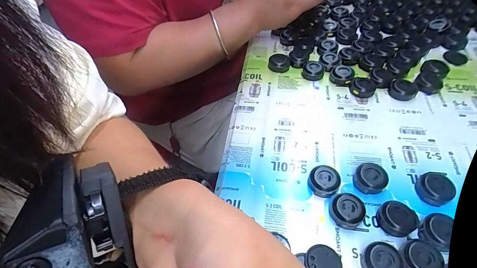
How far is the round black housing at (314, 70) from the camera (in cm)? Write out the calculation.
Edges: (302, 71), (325, 71)
True span ≈ 3.1 cm
Span in pixels = 325 - 302 = 23 px
Focal length ≈ 270 px
Distance from the camera = focal length * true span / span in pixels = 270 * 3.1 / 23 = 36.4 cm
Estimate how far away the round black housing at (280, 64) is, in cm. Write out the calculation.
Edges: (267, 64), (290, 64)
True span ≈ 3.2 cm
Span in pixels = 290 - 267 = 23 px
Distance from the camera = focal length * true span / span in pixels = 270 * 3.2 / 23 = 37.6 cm
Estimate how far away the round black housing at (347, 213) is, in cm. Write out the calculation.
Edges: (328, 211), (365, 211)
True span ≈ 3.4 cm
Span in pixels = 365 - 328 = 37 px
Distance from the camera = focal length * true span / span in pixels = 270 * 3.4 / 37 = 24.8 cm
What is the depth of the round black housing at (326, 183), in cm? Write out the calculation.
Edges: (307, 181), (340, 181)
True span ≈ 3.2 cm
Span in pixels = 340 - 307 = 33 px
Distance from the camera = focal length * true span / span in pixels = 270 * 3.2 / 33 = 26.2 cm
